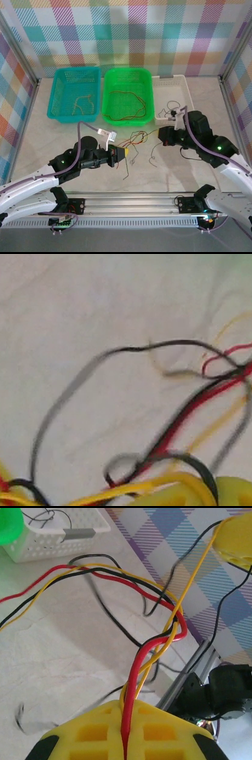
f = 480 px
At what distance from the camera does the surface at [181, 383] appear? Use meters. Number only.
0.44
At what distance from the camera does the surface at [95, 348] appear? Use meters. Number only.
0.53
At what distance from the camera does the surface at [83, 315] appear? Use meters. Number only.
0.56
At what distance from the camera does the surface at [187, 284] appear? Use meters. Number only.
0.46
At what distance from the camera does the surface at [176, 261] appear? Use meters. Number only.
0.47
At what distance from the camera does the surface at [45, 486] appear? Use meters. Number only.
0.53
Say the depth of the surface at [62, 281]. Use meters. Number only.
0.60
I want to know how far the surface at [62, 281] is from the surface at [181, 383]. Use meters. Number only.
0.24
